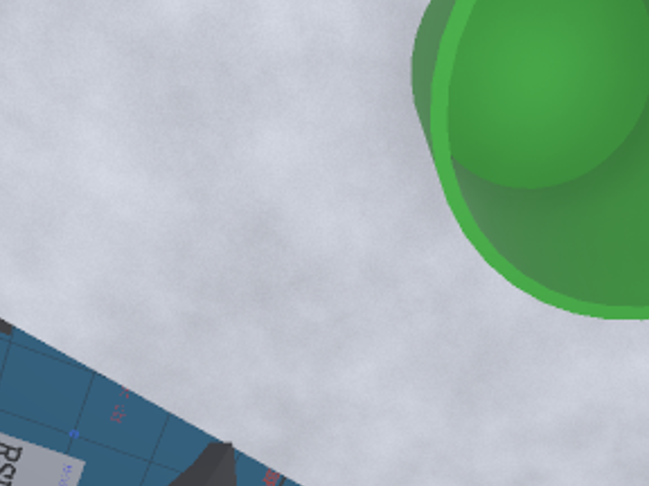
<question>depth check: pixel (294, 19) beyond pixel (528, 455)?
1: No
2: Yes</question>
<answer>1</answer>
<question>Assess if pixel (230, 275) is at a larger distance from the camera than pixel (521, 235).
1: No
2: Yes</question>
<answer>2</answer>
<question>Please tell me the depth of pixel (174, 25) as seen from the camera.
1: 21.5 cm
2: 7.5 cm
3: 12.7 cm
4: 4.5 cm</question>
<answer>1</answer>
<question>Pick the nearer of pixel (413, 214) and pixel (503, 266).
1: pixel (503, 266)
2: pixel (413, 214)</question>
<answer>1</answer>
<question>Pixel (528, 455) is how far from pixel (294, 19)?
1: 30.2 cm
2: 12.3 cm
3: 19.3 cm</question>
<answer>3</answer>
